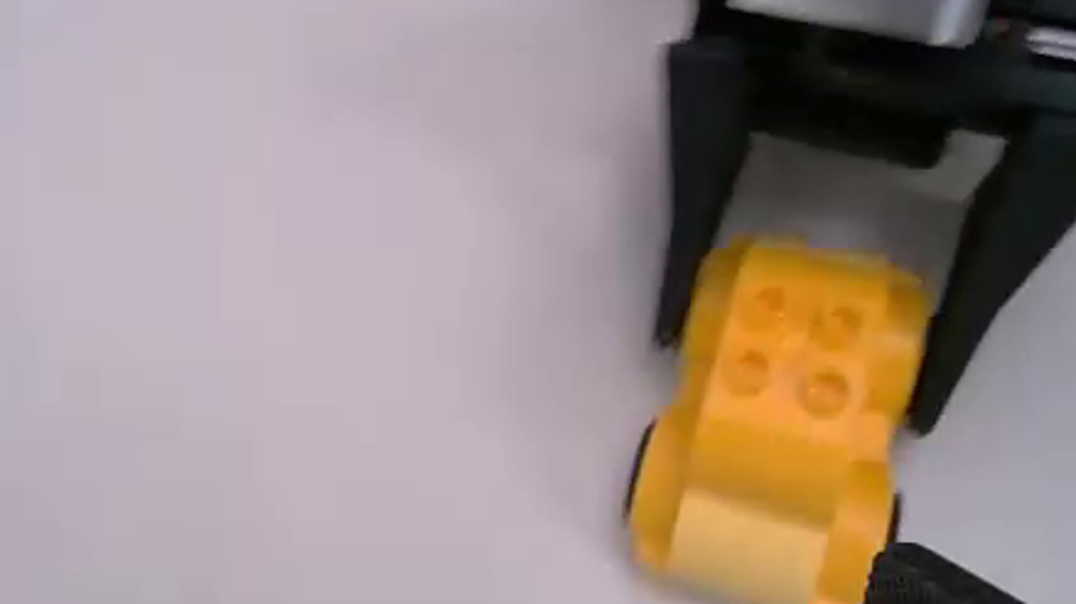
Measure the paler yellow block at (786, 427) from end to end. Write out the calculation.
Physical size ≈ 8.7 cm
Opposite edges: (730, 598), (844, 256)
Apparent size = sqrt((844 - 730)^2 + (598 - 256)^2) = 360 px
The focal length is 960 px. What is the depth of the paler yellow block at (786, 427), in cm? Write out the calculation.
Depth = focal length * physical size / apparent size = 960 * 8.7 / 360 = 23.2 cm
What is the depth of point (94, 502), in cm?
29.0
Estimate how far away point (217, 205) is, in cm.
33.3
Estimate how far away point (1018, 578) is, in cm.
23.2
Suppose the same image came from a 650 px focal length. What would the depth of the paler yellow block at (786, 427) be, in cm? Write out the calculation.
Depth = focal length * physical size / apparent size = 650 * 8.7 / 360 = 15.7 cm
